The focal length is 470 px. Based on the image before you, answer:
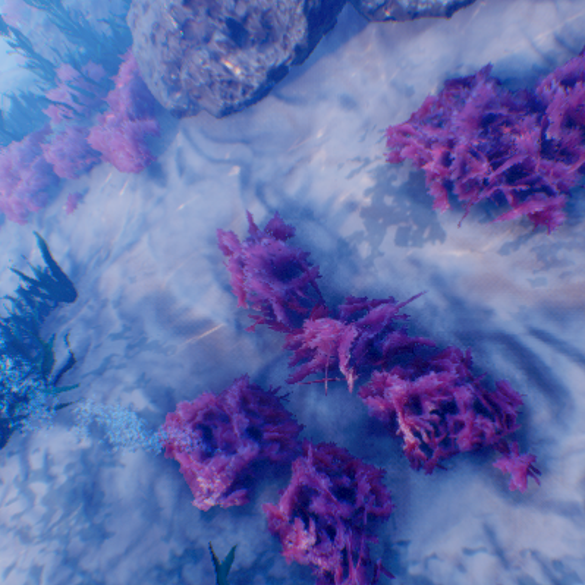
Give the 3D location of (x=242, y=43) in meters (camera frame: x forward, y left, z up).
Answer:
(6.99, 0.64, 3.45)

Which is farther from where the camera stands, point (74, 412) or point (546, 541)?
point (74, 412)

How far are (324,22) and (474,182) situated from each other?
10.5 ft

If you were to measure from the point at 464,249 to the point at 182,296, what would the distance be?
3.69 m

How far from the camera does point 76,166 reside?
968 cm

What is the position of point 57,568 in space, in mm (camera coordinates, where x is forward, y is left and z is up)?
(4705, 2290, -2737)

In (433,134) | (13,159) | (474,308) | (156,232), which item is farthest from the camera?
(13,159)

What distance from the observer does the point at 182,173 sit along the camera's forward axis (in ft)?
25.6

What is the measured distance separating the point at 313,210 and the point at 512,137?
2513 millimetres

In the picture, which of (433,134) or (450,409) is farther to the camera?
(433,134)

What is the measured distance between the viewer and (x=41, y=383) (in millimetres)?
5888

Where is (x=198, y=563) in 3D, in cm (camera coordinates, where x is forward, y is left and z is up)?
(430, 86, -254)

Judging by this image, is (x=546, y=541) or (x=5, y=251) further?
(x=5, y=251)

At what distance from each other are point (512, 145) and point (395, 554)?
4094 mm

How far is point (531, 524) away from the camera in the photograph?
11.4ft

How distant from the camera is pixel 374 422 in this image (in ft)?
15.2

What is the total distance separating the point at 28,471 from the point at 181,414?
2118 millimetres

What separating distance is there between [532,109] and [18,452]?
7.06m

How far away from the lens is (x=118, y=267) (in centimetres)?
755

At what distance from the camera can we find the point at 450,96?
5465 millimetres

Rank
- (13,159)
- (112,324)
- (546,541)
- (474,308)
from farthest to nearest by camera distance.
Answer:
(13,159) → (112,324) → (474,308) → (546,541)

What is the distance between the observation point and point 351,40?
695cm

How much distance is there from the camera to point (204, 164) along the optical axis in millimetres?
7670
